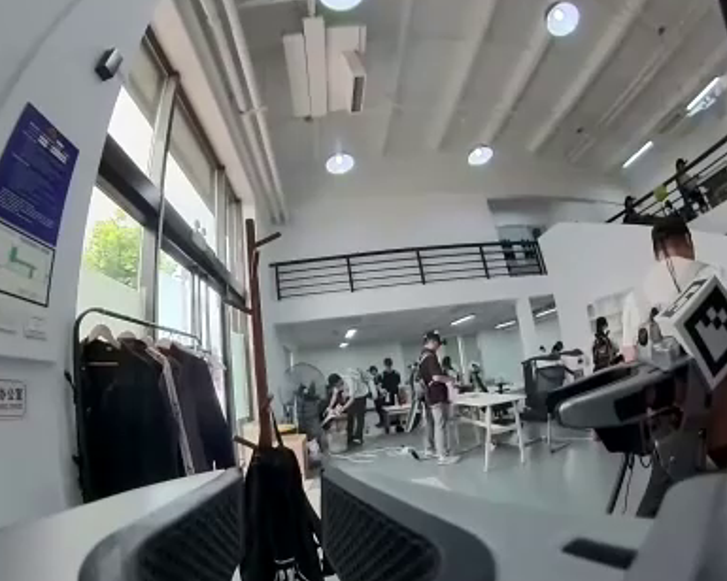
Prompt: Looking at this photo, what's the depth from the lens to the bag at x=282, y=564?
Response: 0.44 metres

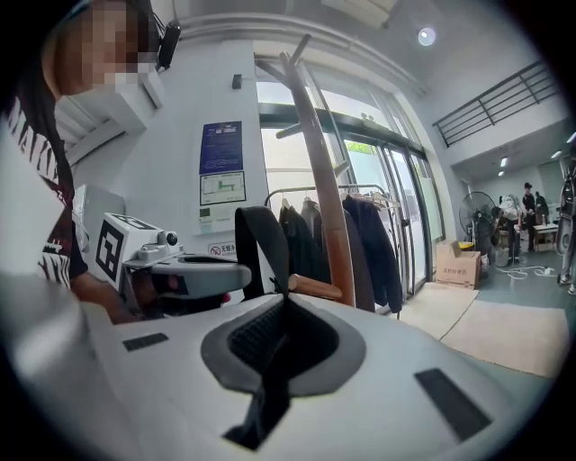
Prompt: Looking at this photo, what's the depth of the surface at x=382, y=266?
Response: 0.66 metres

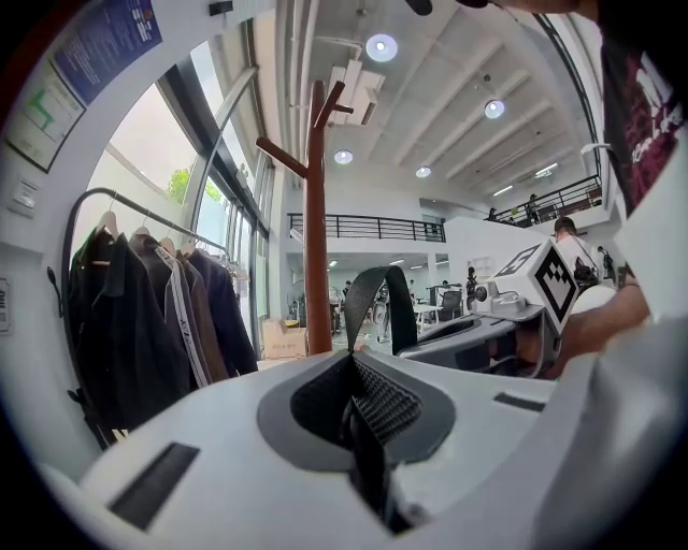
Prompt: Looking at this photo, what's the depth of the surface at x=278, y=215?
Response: 3.62 metres

